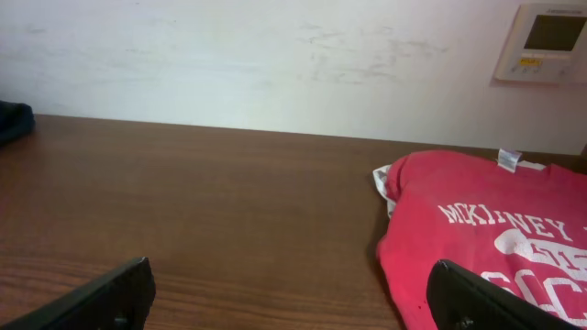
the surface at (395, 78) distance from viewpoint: 0.56 m
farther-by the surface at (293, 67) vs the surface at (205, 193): 0.14 m
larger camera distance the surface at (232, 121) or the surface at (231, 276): the surface at (232, 121)
